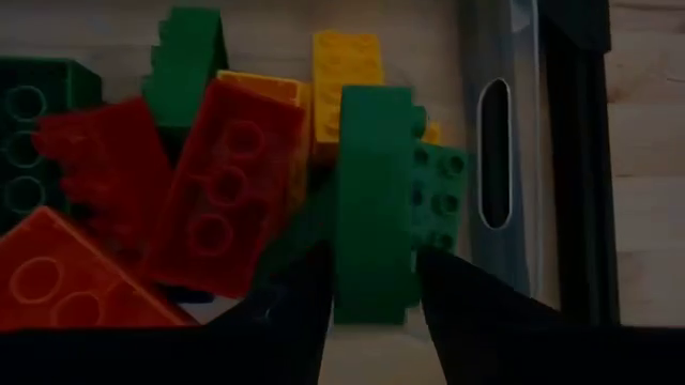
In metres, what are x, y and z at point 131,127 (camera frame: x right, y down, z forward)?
(-0.068, -0.021, 0.110)

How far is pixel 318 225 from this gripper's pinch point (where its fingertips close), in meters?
0.024

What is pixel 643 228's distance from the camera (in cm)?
21.3

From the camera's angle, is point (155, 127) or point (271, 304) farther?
point (155, 127)

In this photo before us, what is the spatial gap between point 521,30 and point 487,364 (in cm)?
17.8

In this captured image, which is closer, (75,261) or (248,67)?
(75,261)

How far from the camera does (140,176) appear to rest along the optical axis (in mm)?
109

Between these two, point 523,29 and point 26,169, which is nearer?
point 26,169

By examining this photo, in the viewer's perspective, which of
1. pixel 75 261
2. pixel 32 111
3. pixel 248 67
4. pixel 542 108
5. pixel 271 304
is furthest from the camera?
pixel 542 108

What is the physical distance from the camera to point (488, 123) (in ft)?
0.442

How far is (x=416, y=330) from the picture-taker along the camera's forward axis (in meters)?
0.191

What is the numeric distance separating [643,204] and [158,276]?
0.872 feet

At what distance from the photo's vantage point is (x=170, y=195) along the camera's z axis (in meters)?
0.105

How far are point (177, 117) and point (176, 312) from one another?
0.063m

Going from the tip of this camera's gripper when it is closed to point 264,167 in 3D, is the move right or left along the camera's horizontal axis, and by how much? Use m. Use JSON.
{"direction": "left", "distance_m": 0.036}

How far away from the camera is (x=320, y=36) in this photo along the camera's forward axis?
0.529 ft

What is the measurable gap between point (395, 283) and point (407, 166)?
1.19 inches

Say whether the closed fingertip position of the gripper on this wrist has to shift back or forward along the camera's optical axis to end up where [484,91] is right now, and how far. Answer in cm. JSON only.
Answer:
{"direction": "forward", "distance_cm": 2.9}

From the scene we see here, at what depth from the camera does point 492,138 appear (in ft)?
0.436

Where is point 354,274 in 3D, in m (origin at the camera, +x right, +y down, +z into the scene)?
(0.002, 0.020, 0.087)

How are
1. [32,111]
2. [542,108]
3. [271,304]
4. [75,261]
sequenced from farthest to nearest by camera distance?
1. [542,108]
2. [32,111]
3. [75,261]
4. [271,304]

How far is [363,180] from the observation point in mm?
89

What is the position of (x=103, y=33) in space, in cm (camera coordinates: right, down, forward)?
(-11.9, -7.9, 16.9)

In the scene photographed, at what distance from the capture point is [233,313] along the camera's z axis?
6.2 cm

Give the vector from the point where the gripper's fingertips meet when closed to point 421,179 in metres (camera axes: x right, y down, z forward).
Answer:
(0.019, -0.024, 0.027)

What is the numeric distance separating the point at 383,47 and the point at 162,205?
14.3 cm

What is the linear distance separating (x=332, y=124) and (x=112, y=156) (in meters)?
0.077
